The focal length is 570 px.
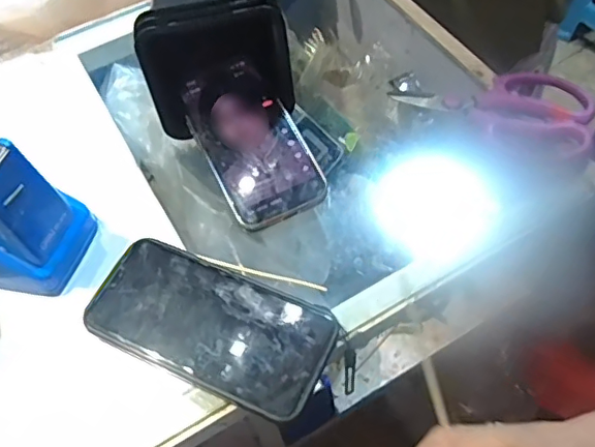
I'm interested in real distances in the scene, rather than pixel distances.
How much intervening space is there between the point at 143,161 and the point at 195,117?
3.92 inches

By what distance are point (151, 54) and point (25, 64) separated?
0.201 metres

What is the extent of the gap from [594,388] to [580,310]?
14.5cm

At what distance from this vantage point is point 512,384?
1.064 meters

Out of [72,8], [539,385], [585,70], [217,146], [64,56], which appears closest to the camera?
[217,146]

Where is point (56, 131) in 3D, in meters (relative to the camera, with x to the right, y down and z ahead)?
(-0.213, -0.081, 0.513)

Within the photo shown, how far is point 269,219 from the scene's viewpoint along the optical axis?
41.8cm

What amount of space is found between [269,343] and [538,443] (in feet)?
0.540

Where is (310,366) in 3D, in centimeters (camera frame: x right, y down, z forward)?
(0.8, 8.9, 35.4)

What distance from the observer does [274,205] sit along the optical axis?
0.421 metres

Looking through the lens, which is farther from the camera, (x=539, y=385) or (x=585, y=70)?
(x=585, y=70)

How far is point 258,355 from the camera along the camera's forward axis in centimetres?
36.0

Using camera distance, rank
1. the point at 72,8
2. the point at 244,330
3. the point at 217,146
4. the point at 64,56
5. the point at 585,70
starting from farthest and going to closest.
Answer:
the point at 585,70 > the point at 72,8 > the point at 64,56 > the point at 217,146 > the point at 244,330

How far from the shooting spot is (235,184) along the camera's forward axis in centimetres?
42.8

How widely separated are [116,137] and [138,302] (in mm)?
170

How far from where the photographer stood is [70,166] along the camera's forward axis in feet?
1.587

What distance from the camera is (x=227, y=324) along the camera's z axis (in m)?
0.373

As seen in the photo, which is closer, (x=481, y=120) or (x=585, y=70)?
(x=481, y=120)

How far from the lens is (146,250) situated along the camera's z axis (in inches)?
15.95

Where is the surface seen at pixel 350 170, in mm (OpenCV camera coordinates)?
(49, -49, 530)

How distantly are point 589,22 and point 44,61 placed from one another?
150.1 cm

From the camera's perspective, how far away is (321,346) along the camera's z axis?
36.1 cm

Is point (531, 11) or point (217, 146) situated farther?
point (531, 11)
